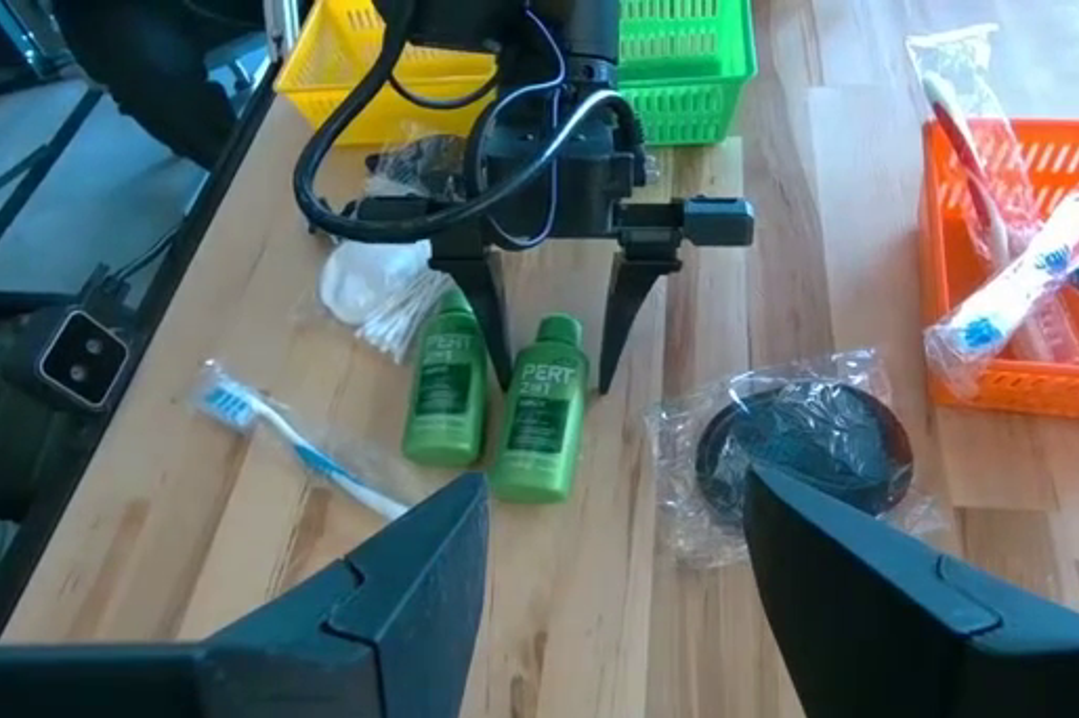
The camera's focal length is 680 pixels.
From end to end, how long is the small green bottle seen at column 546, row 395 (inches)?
4.0 in
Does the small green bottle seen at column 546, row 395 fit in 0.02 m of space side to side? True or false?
false
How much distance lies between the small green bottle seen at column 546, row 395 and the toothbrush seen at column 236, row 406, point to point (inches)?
6.8 in
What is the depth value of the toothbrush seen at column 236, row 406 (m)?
0.364 m
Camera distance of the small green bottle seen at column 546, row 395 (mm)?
330 mm
